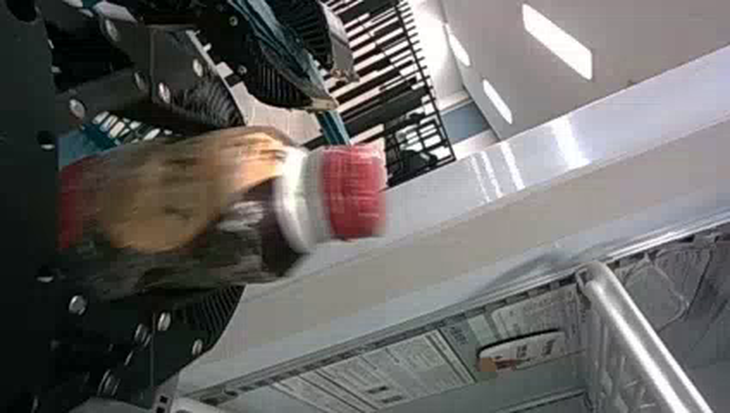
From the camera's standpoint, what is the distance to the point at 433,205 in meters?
0.197

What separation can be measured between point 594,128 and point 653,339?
0.100 meters

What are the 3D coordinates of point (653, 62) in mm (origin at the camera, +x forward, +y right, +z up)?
(2512, 1915, 965)

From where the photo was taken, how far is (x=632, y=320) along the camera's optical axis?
0.168m

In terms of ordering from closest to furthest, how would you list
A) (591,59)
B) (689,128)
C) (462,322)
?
(689,128) → (462,322) → (591,59)

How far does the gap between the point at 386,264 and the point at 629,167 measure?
0.419ft

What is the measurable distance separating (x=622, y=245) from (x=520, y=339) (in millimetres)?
110

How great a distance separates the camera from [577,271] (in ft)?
0.721

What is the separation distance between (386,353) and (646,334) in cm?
16.8

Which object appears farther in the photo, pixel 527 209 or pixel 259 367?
pixel 259 367

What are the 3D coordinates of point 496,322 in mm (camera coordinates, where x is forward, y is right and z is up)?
(265, 89, -84)

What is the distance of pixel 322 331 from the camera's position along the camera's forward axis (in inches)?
9.56

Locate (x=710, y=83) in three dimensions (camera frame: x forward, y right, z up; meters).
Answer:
(0.172, 0.157, 0.056)

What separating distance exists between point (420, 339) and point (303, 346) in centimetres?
8.3

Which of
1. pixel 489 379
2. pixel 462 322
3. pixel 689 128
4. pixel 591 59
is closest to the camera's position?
pixel 689 128

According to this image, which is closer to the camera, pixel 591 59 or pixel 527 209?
pixel 527 209

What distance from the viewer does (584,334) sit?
29.7 cm

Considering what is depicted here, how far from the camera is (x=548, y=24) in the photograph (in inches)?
131.47

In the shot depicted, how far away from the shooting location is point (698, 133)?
0.552 feet

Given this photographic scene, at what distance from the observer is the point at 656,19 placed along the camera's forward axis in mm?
2316

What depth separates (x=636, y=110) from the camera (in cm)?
17.9

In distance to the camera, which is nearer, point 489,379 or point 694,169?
point 694,169

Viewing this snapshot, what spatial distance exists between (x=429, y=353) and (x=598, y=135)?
0.195 metres
